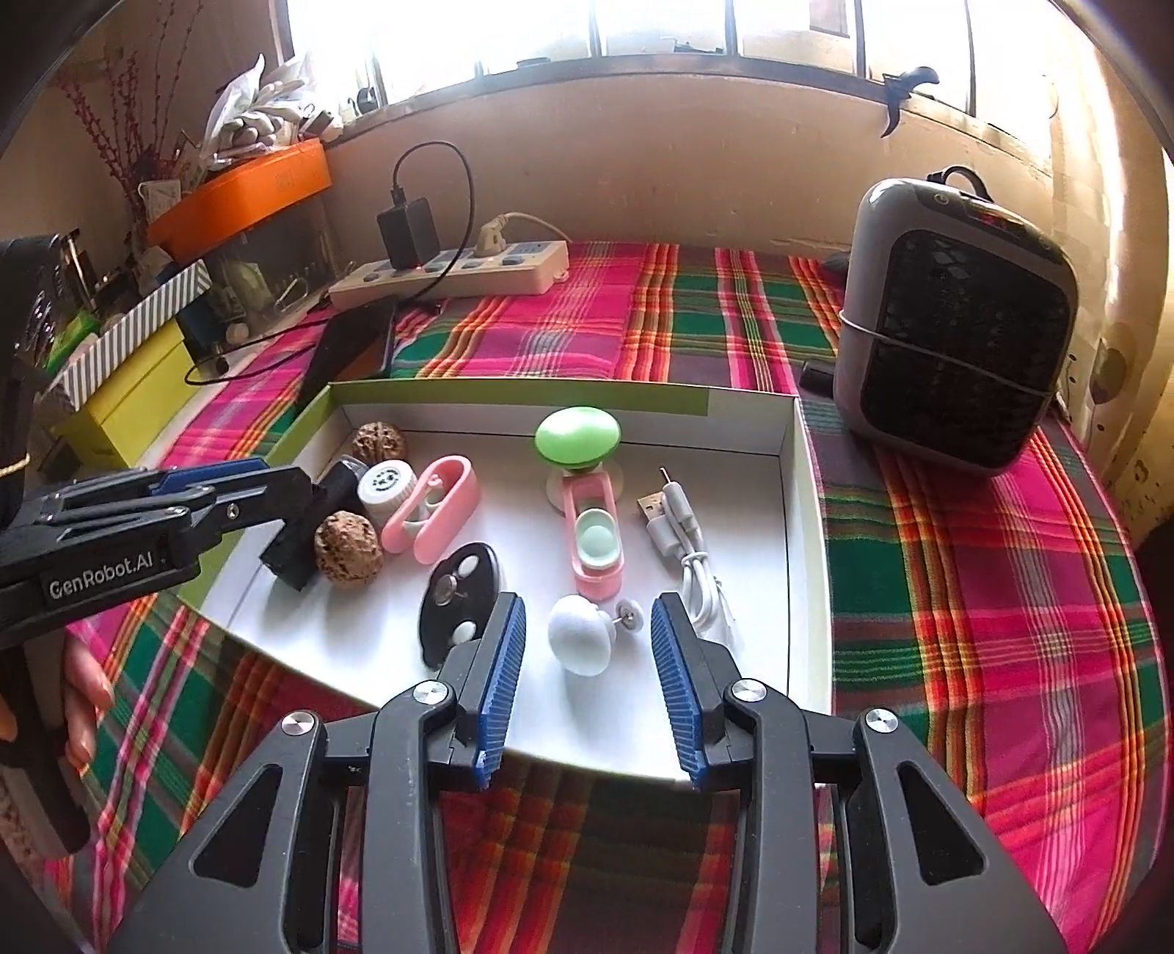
Question: I need the 3D location of the green knob in the camera's coordinate frame (x right, y down, z forward). What is it in cm?
Answer: (-0.4, -2.0, 17.1)

Question: Using a camera-centered coordinate system with x right, y down, z forward, where is the pink clip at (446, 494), in cm?
Answer: (-6.0, 0.1, 19.1)

